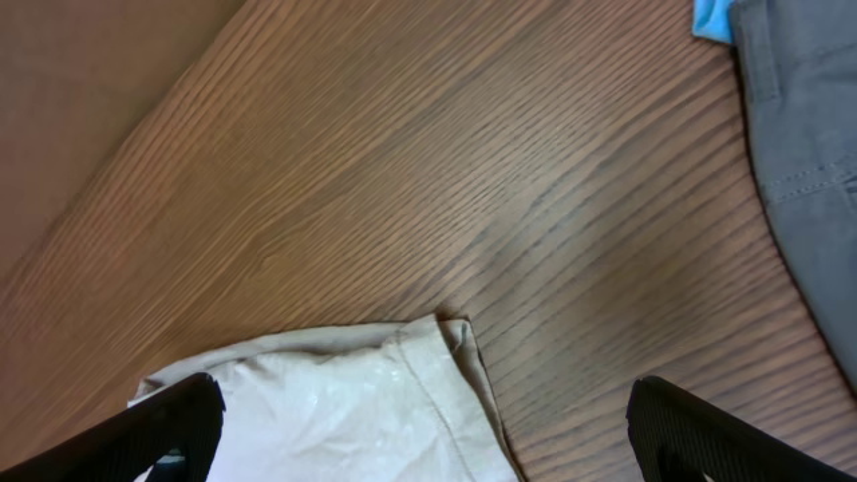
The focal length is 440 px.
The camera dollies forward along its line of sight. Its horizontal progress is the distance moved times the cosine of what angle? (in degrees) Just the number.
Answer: 71
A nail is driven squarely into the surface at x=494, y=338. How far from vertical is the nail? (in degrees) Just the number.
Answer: 0
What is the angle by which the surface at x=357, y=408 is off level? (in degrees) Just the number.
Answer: 4
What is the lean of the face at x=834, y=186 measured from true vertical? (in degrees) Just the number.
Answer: 87
